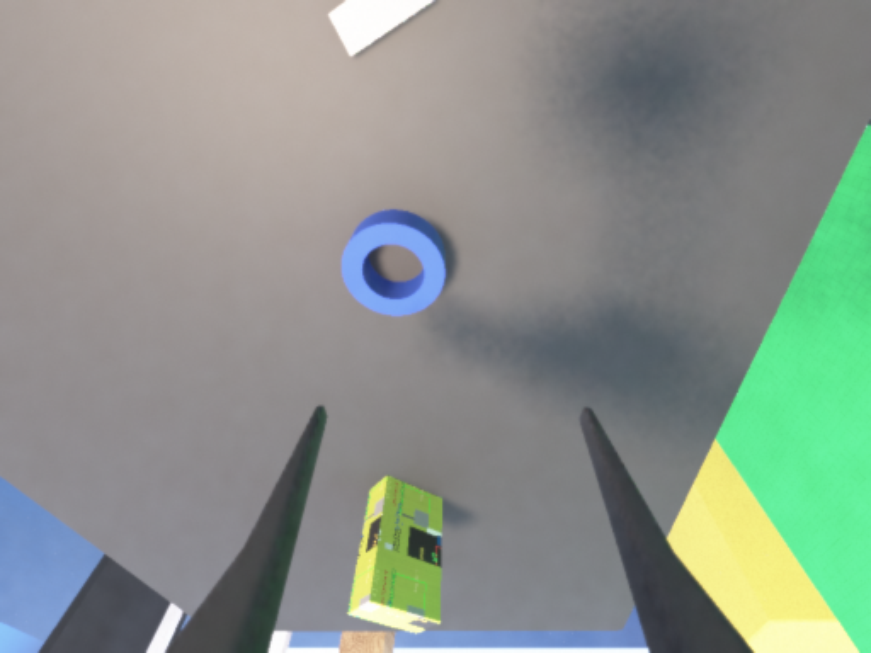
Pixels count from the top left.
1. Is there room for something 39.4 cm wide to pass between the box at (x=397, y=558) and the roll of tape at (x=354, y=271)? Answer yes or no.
no
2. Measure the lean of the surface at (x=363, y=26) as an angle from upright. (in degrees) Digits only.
90
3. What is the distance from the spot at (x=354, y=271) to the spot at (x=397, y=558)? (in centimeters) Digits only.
22.4
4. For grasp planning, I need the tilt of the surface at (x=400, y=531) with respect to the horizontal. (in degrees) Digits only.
90
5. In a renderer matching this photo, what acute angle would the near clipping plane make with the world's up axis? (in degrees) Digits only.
54
